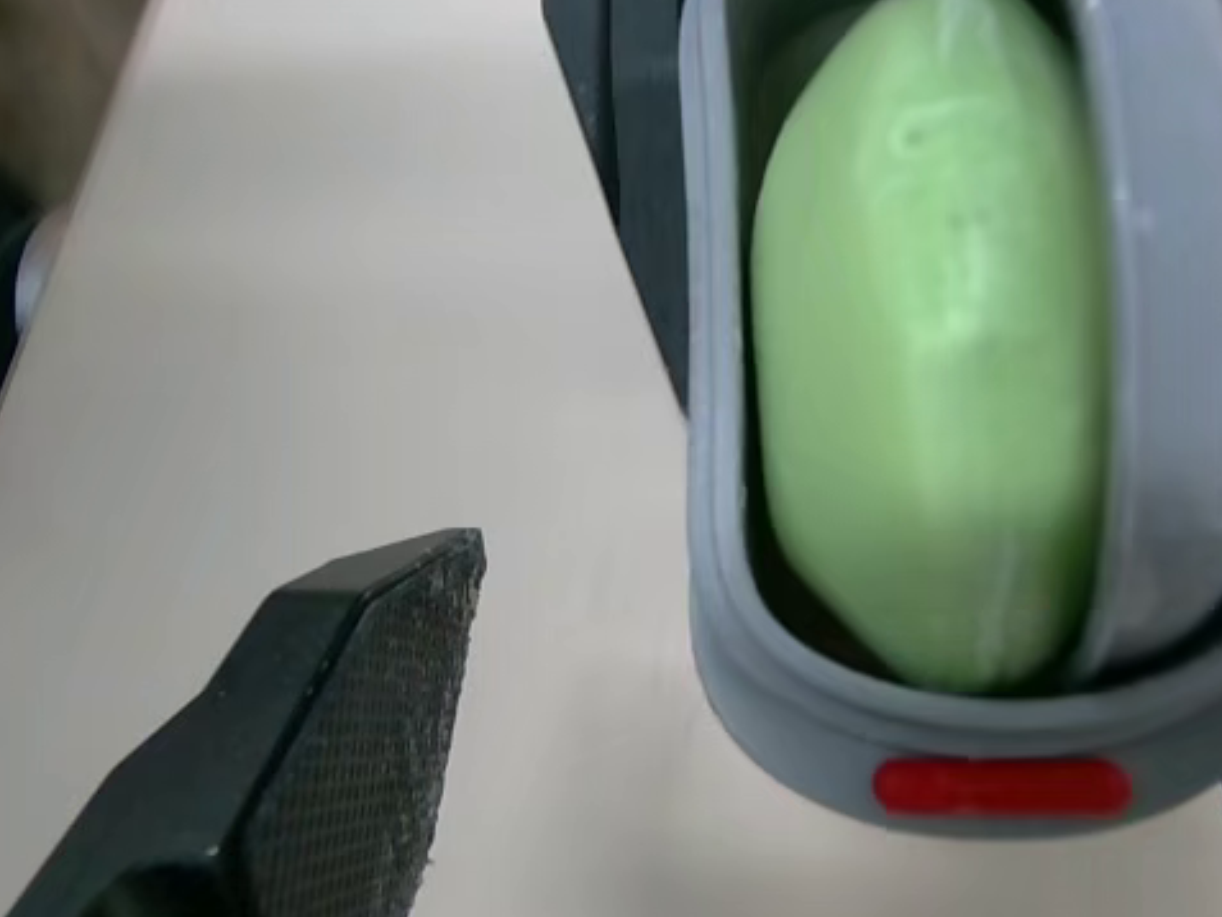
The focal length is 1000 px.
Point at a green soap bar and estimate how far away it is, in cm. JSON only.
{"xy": [931, 257], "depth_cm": 5.6}
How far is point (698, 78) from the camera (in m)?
0.07
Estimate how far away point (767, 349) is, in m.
0.06
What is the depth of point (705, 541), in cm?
6.3
